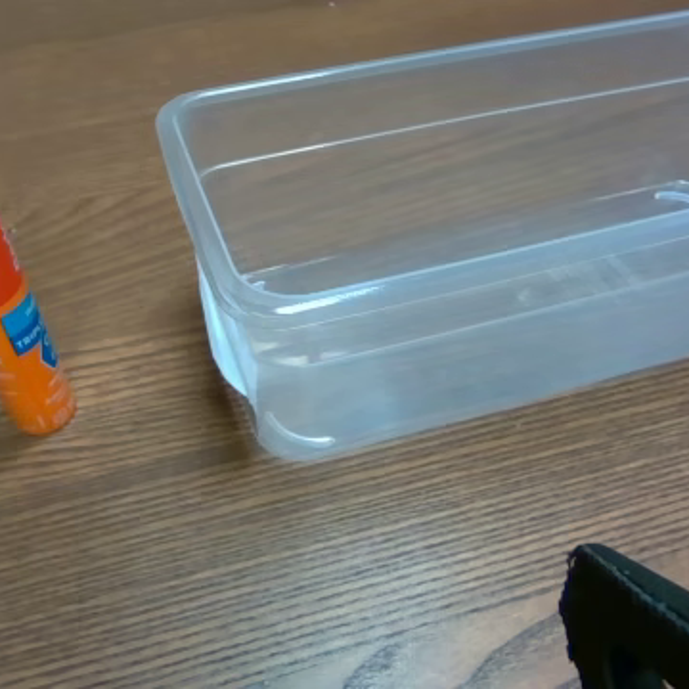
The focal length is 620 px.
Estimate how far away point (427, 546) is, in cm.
22.5
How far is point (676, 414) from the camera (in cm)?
26.0
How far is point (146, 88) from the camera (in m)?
0.467
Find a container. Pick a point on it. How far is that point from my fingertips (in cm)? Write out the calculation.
Where the fingertips would meet: at (259, 566), depth ~ 9.5 cm
Container: at (506, 219), depth ~ 34.5 cm
Ahead = object depth - fingertip depth = 34.5 - 9.5 = 25.0 cm
Right of the fingertips ~ 13.5 cm
Down from the fingertips ~ -10.5 cm
Straight-line distance = sqrt(ahead**2 + right**2 + down**2) = sqrt(25.0**2 + 13.5**2 + (-10.5)**2) = 30.3 cm
